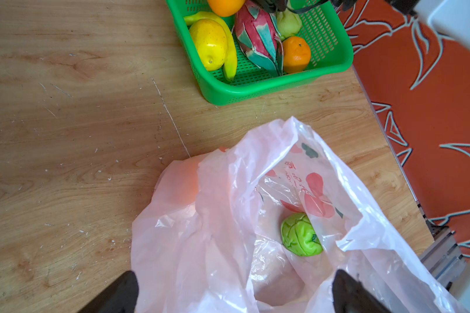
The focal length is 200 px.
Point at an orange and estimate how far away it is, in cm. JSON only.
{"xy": [296, 48], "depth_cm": 43.5}
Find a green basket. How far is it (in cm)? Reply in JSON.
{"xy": [323, 33], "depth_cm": 46.5}
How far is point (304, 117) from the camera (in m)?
0.470
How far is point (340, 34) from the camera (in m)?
0.443
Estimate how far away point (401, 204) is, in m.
0.507
